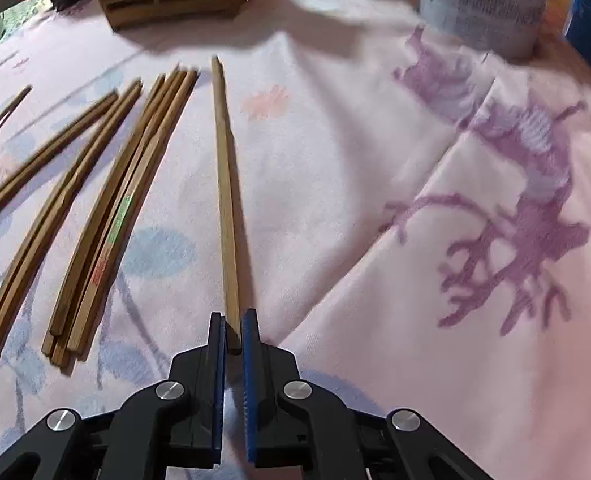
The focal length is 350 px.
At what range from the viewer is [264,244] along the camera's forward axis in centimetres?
15.0

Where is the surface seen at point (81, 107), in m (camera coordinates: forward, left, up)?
(0.214, 0.159, 0.102)

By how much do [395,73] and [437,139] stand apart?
6.6 centimetres

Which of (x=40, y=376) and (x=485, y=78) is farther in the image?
(x=485, y=78)

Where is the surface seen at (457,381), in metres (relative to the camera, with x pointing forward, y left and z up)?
(0.118, -0.065, -0.054)

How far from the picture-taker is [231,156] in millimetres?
178

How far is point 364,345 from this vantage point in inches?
5.00

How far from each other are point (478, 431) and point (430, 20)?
31.1cm

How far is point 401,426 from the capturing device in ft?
0.23

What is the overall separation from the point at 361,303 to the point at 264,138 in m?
0.10

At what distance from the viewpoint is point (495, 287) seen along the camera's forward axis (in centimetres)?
13.6

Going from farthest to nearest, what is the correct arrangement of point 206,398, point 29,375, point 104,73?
point 104,73, point 29,375, point 206,398

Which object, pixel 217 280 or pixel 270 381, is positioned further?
pixel 217 280

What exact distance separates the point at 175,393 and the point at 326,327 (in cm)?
6.9

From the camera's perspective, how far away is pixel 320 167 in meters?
0.17

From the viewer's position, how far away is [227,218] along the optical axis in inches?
6.11

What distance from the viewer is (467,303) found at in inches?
5.26

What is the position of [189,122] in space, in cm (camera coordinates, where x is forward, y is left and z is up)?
(19.4, 6.2, 7.1)

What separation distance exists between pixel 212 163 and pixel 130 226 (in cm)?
5.4

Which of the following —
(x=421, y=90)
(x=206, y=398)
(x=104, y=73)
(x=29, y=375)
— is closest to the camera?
(x=206, y=398)

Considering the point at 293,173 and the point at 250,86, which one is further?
the point at 250,86

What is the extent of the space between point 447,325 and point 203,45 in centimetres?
26.1

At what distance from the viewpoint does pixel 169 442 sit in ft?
0.21
